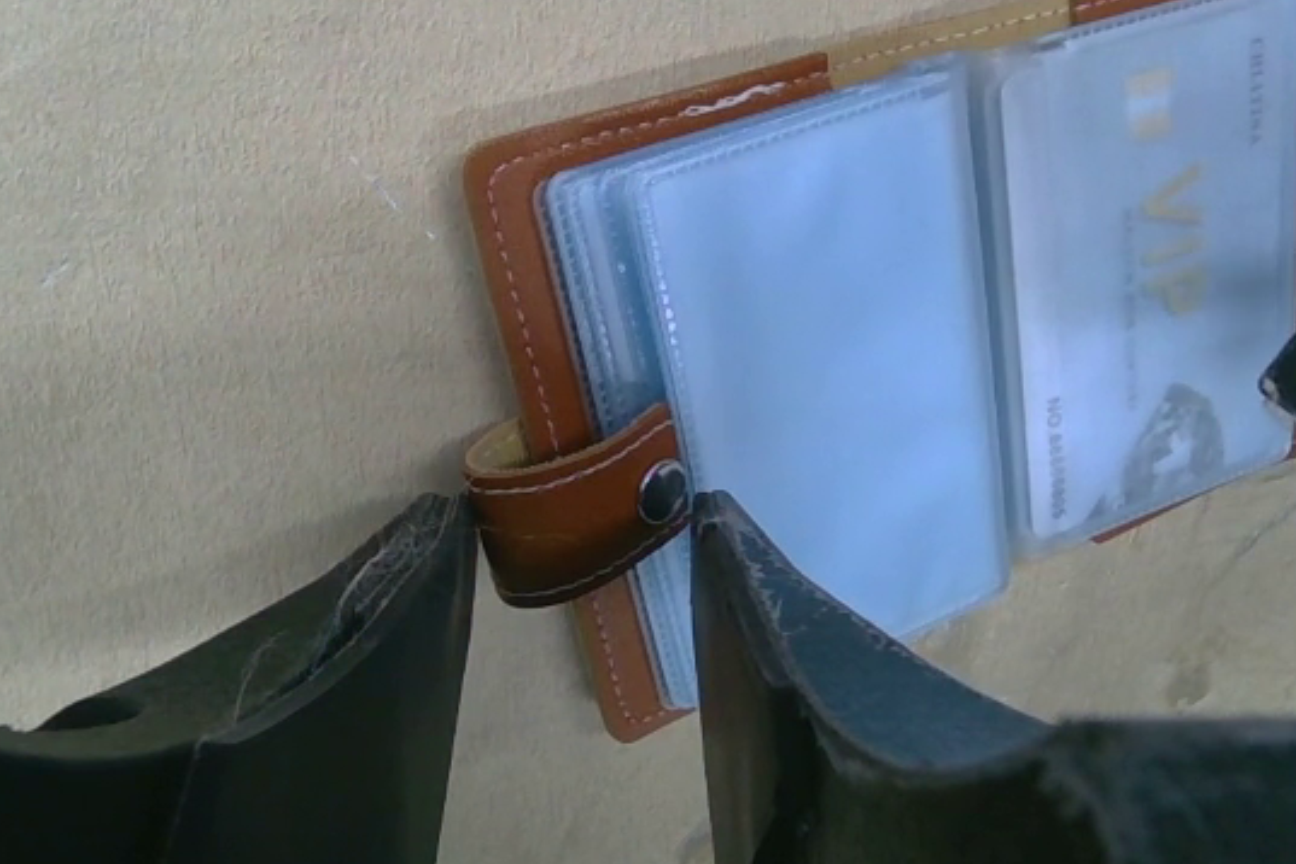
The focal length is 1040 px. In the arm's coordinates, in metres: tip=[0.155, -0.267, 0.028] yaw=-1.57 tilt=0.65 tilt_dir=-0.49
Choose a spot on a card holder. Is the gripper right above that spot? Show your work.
Card holder: pixel (684, 216)
Going straight down, the gripper lands at: (579, 515)
Error right in the picture ≈ 0.017 m
Error up in the picture ≈ 0.041 m
Picture right, in the arm's axes = (cos(yaw), sin(yaw)) = (cos(-1.57), sin(-1.57)) = (0.001, -1.000)
Picture up, in the arm's axes = (-sin(yaw), cos(yaw)) = (1.000, 0.001)
Move = error right × picture right + error up × picture up = 0.017 × (0.001, -1.000) + 0.041 × (1.000, 0.001) = (0.041, -0.017) m
Target = tip + move = (0.155, -0.267) + (0.041, -0.017) = (0.196, -0.284) m
Distance to move = √(0.041² + (-0.017)²) = 0.044 m
Lined up (within 0.02 m)? 0.044 ≥ 0.02, so no
